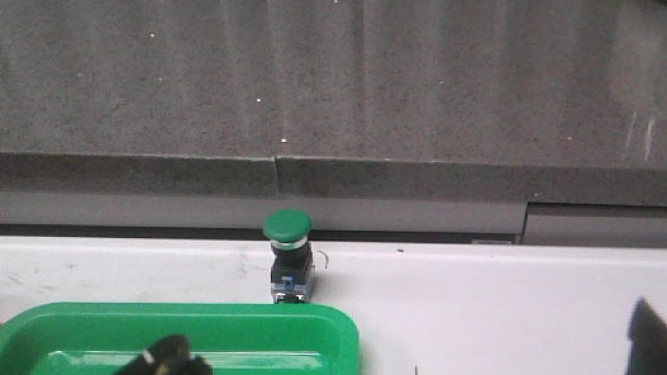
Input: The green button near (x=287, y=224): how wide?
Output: roughly 35 mm
